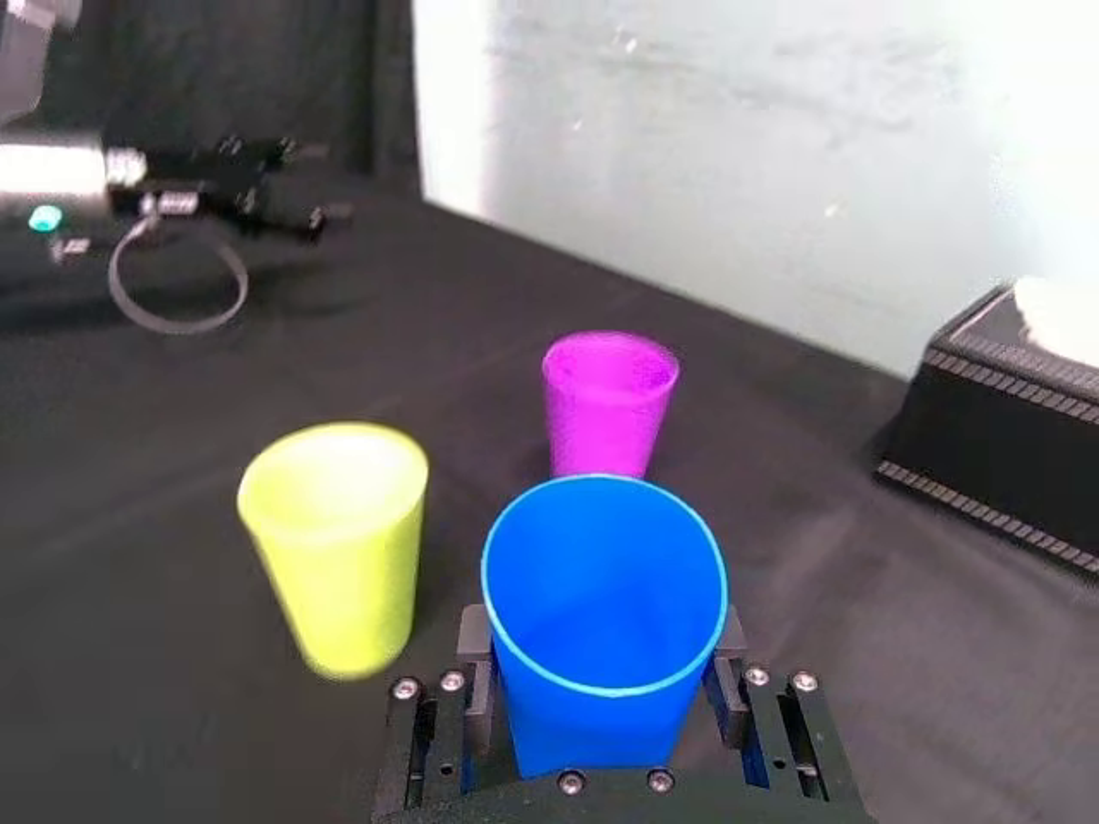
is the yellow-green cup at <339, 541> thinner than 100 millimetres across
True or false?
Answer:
True.
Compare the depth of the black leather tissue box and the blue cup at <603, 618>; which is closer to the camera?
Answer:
blue cup
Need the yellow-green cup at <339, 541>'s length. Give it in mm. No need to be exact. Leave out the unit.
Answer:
97
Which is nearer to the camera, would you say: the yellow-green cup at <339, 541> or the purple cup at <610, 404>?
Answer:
yellow-green cup
